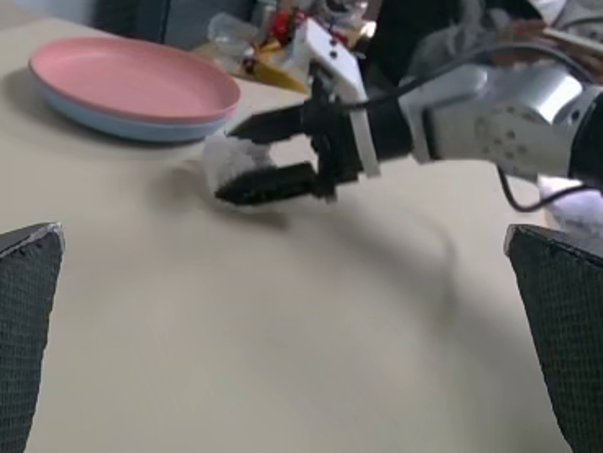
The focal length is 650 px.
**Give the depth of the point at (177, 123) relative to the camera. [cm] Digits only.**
51.5

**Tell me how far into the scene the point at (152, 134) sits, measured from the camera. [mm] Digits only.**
512

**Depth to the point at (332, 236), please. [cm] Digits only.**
47.3

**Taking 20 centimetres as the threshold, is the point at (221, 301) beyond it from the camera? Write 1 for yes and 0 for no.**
1

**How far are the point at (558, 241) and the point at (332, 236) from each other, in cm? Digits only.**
37.9

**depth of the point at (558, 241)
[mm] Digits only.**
94

